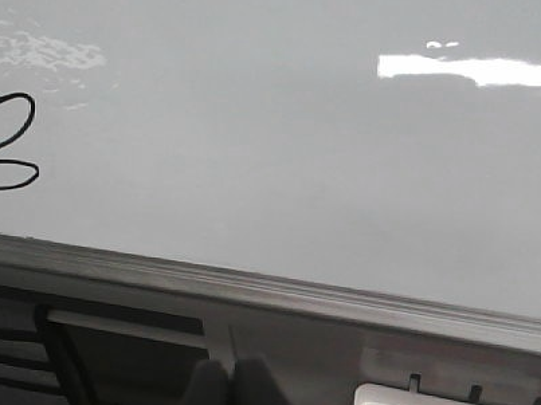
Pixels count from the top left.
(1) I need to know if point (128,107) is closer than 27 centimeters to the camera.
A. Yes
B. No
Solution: B.
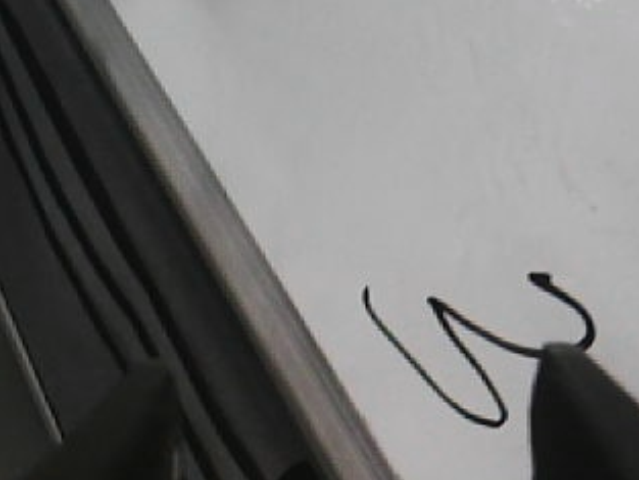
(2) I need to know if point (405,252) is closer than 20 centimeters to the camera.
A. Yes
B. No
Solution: B.
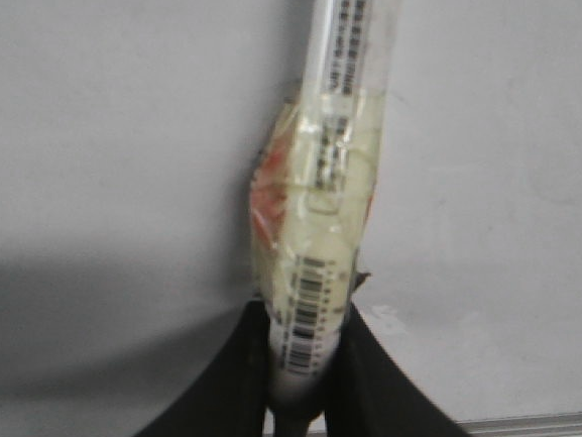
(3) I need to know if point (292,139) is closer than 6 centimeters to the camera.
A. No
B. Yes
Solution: A.
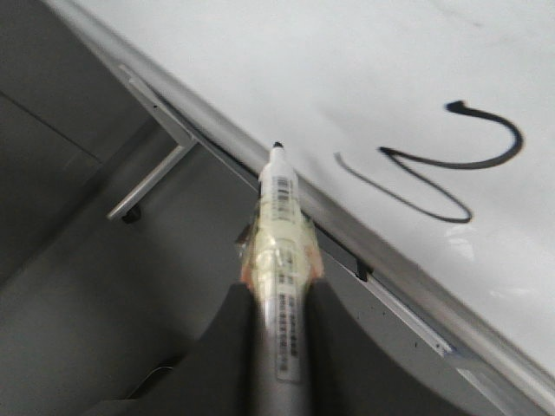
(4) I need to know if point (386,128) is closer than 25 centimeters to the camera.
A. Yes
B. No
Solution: A.
